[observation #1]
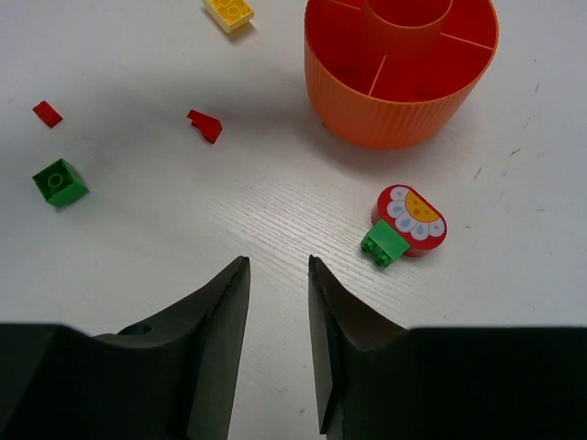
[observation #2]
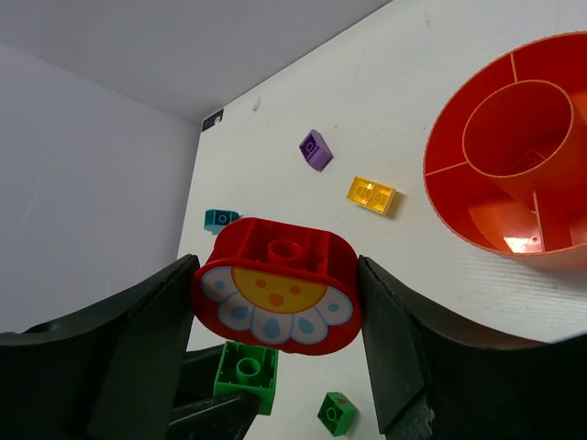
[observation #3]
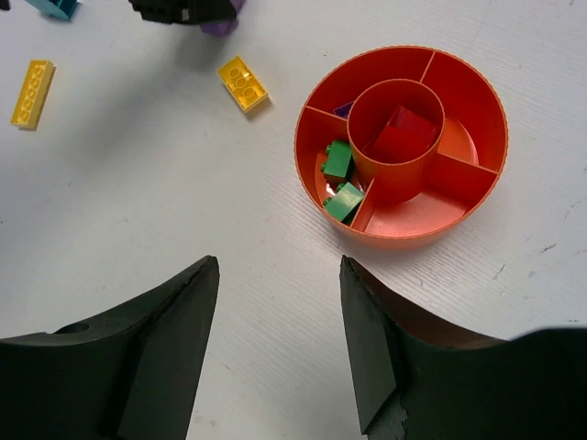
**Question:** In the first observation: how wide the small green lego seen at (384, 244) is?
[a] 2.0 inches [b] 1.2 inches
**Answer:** [b]

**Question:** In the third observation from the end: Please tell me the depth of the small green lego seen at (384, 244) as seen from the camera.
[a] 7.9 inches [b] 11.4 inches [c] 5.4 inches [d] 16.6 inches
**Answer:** [b]

